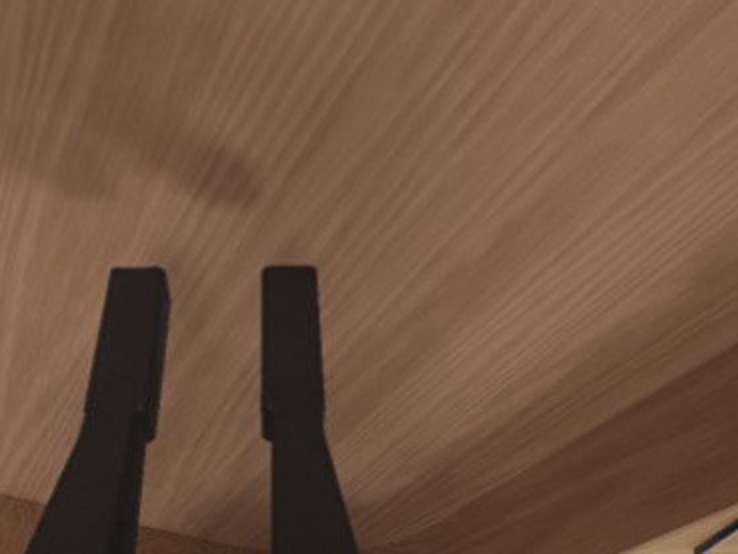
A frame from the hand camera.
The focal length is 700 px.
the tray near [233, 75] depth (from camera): 10 cm
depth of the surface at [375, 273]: 14 cm
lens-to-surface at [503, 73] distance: 11 cm
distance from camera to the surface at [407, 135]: 11 cm
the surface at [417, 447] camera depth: 19 cm
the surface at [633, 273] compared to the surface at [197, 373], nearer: the surface at [633, 273]
